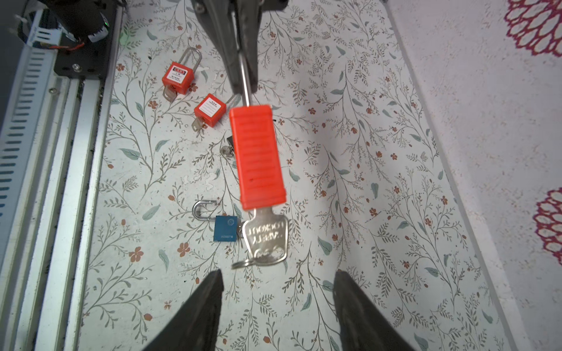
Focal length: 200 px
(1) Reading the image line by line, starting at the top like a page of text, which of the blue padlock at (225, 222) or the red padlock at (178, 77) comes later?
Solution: The blue padlock.
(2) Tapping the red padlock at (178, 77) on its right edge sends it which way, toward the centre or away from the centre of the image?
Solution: Away from the centre.
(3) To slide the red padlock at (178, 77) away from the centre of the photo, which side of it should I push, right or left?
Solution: Right.
